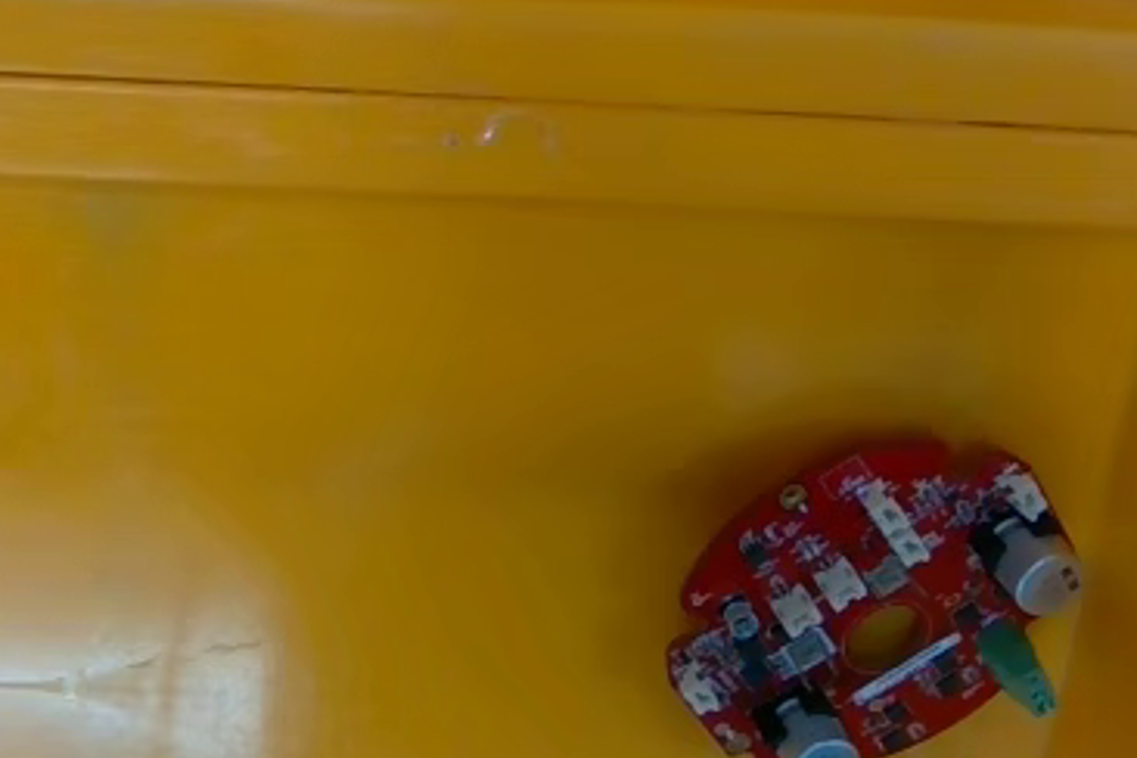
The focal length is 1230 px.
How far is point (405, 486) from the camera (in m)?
0.270
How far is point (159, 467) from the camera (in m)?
0.267
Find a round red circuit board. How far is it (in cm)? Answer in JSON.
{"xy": [883, 591], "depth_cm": 26.7}
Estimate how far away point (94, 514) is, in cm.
27.0
